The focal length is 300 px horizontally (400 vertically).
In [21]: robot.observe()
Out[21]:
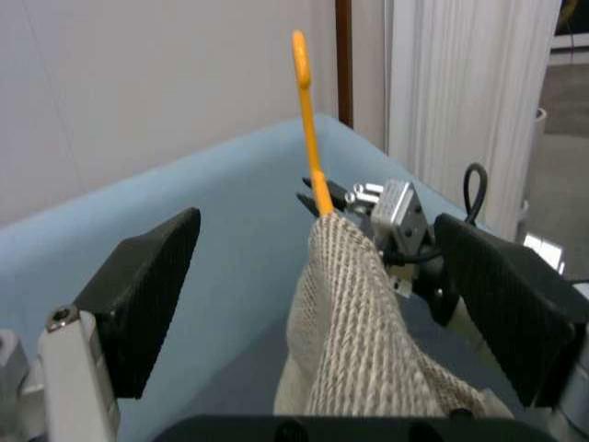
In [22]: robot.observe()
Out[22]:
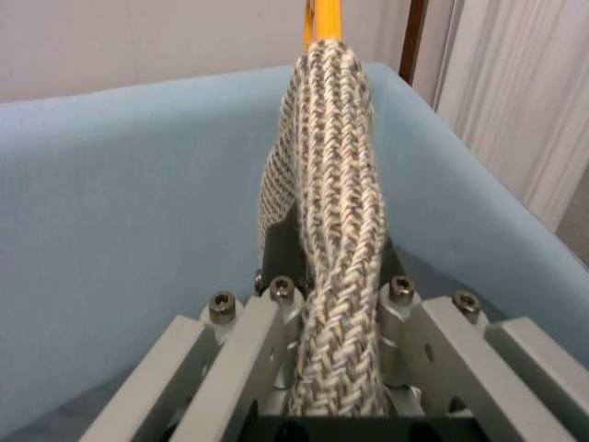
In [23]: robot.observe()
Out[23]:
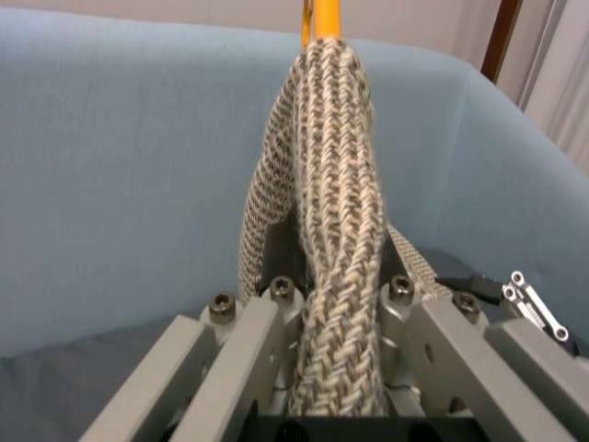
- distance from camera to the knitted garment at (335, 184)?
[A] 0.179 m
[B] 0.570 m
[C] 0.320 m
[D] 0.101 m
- D
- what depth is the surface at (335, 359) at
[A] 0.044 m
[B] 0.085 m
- B
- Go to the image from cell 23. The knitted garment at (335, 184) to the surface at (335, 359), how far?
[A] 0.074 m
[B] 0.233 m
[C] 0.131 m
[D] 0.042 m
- D
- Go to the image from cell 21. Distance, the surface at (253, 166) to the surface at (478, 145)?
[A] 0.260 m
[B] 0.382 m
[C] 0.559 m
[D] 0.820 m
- D
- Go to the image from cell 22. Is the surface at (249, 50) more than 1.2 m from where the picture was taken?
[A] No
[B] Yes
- A
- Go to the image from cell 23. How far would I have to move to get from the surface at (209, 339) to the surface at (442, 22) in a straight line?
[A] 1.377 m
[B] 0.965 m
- B
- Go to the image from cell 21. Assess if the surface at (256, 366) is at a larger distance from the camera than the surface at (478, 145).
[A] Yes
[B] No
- B
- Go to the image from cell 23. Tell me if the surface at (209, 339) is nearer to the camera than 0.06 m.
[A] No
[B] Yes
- A
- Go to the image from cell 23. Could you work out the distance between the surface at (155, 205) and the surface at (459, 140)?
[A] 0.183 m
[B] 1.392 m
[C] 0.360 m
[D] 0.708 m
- D
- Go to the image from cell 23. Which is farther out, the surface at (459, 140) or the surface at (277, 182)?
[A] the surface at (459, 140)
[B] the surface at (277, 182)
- A
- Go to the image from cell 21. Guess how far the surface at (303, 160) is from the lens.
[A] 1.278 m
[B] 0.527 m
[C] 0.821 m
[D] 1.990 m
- C
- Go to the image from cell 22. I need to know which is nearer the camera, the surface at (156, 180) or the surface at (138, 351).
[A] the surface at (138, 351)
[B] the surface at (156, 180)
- B
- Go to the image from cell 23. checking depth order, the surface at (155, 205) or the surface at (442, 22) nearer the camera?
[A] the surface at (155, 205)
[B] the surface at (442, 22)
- A
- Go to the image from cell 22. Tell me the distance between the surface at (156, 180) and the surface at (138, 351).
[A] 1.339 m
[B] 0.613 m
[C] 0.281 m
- C
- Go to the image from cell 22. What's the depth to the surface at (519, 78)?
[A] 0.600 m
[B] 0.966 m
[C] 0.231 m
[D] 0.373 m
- B
